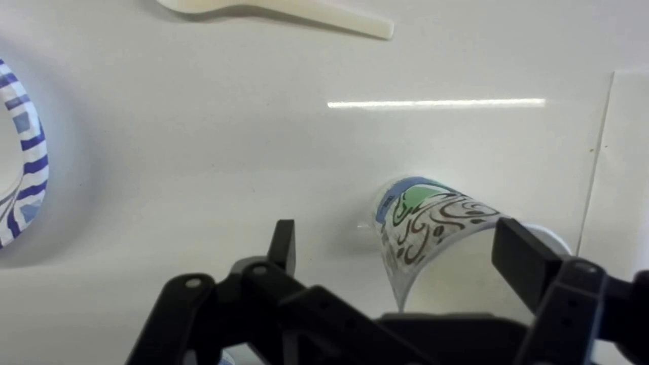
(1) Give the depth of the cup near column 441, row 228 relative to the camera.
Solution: 17.5 cm
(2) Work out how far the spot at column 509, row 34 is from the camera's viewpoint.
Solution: 24.6 cm
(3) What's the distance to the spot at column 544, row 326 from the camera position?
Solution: 8.2 cm
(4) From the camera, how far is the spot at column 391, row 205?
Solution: 23.9 cm
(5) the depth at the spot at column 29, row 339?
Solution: 27.5 cm
